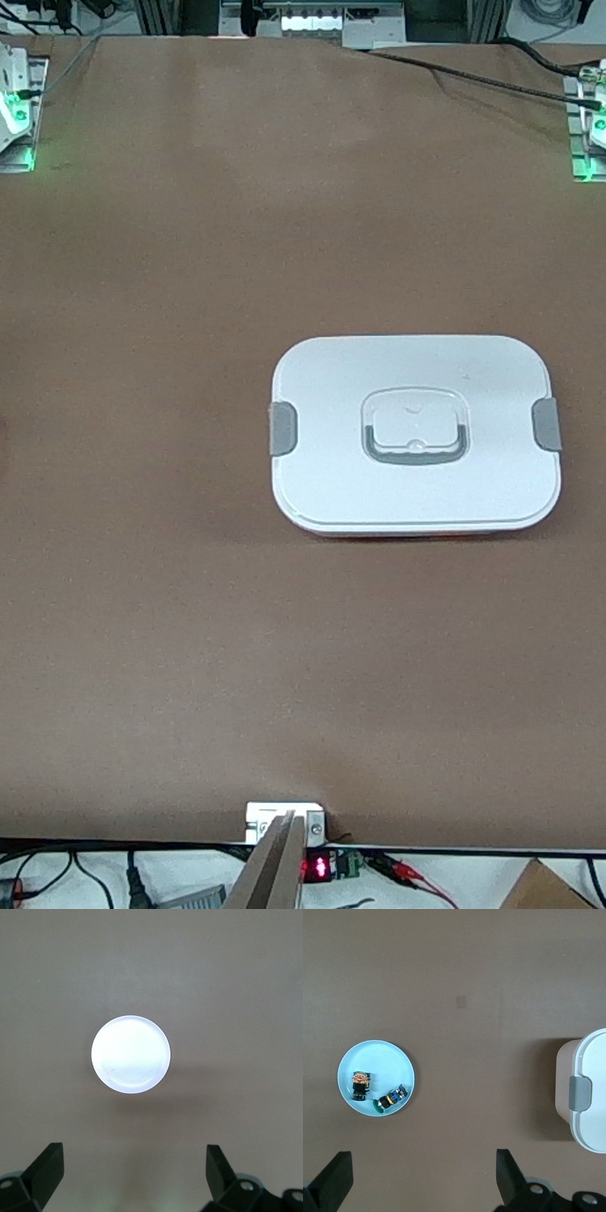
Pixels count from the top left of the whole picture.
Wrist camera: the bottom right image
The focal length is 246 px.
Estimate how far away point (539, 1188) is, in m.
0.104
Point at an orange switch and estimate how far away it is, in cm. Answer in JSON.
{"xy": [362, 1086], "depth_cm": 57.5}
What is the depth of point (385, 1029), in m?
0.590
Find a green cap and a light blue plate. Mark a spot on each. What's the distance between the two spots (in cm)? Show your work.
Green cap: pixel (378, 1107), depth ~ 58.3 cm
Light blue plate: pixel (373, 1055), depth ~ 59.3 cm
Gap in the image plane ~ 12.3 cm
Depth gap = 59.3 - 58.3 = 1.0 cm
Straight-line distance = sqrt(gap in the image plane**2 + depth gap**2) = sqrt(12.3**2 + 1.0**2) = 12.3 cm
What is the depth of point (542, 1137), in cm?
60.8
